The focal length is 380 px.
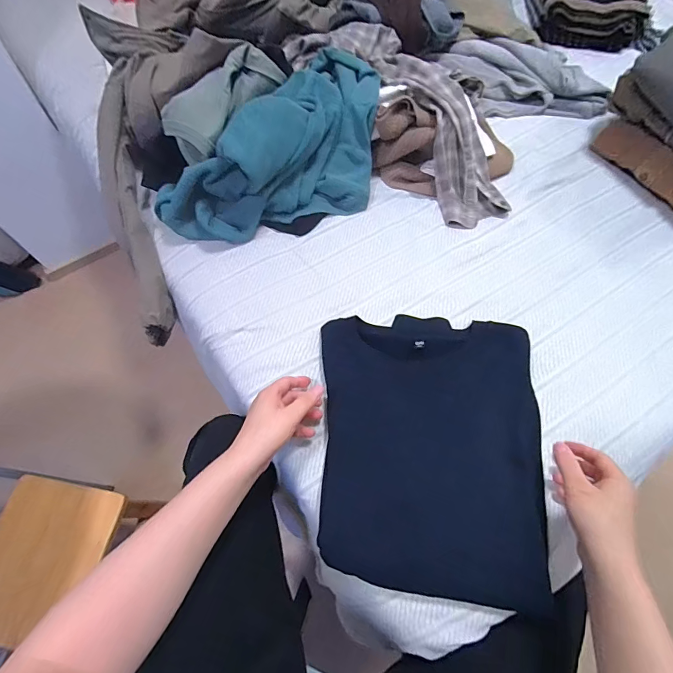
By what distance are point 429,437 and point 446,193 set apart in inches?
17.56

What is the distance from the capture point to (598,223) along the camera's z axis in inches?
27.53

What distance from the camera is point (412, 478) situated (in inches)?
19.04

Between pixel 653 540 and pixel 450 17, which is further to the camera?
pixel 653 540

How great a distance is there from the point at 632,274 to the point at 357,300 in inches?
18.33

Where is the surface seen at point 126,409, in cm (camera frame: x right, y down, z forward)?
(-63.7, 22.2, 116.2)

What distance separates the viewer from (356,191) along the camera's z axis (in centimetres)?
70.1

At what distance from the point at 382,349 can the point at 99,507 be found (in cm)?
64.9

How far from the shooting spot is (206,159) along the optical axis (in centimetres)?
60.2

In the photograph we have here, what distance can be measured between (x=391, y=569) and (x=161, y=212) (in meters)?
0.648

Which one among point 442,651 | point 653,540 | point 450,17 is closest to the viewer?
point 442,651

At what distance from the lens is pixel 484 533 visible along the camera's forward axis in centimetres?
44.9

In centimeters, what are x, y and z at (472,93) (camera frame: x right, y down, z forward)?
(28.9, -51.6, 81.3)

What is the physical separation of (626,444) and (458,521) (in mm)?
267

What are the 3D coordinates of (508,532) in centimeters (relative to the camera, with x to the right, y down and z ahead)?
(20.1, 22.8, 44.8)

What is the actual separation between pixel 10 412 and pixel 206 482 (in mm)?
1044

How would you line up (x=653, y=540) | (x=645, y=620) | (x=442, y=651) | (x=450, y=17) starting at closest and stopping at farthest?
(x=645, y=620) → (x=442, y=651) → (x=450, y=17) → (x=653, y=540)

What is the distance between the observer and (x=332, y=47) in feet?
2.337

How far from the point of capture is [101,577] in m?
0.325

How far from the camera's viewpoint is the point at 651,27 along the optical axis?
38.50 inches

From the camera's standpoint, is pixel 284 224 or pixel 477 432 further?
pixel 284 224

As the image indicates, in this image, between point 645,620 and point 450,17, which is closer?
point 645,620

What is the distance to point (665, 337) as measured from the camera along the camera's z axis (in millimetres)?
592
